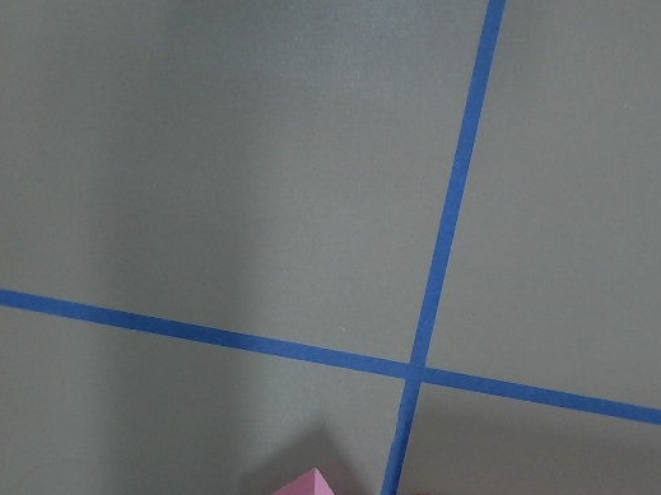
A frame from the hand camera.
Question: Tell me the distance between the camera and the surface at <592, 452>.
Answer: ~37.3 centimetres

Question: If I drew a straight line from the surface at <398, 83> to the surface at <592, 452>, how long would it be?
Answer: ~26.6 centimetres

Question: Range to the surface at <600, 200>?
Answer: ~35.7 centimetres

Question: Between the surface at <600, 200> and the surface at <236, 423>, what's the distance?
Answer: ~26.5 centimetres

Question: quick q: the surface at <236, 423> under 51 centimetres from the cam?
Answer: yes

